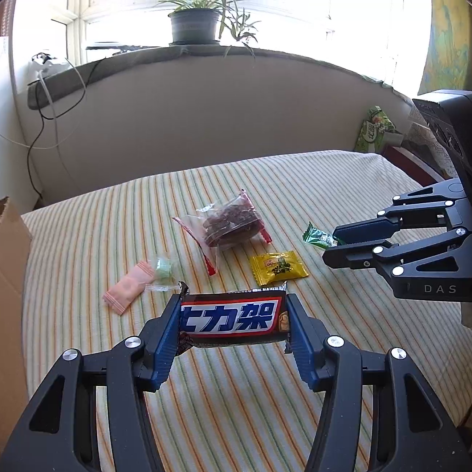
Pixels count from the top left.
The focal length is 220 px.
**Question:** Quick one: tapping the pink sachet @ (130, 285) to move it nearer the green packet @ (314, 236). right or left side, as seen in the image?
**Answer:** left

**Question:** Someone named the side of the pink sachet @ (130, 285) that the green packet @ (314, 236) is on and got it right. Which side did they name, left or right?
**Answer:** right

